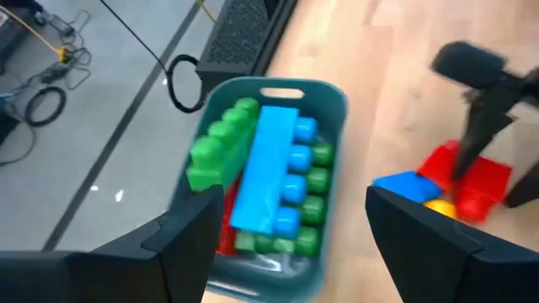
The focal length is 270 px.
Between saying the blue brick at (410, 185) is on the photo's right and saying it is on the photo's left, which is accurate, the second or the first? the first
For the blue brick at (410, 185) to be deleted by the crop, which half of the frame should be trimmed off, left or right? right
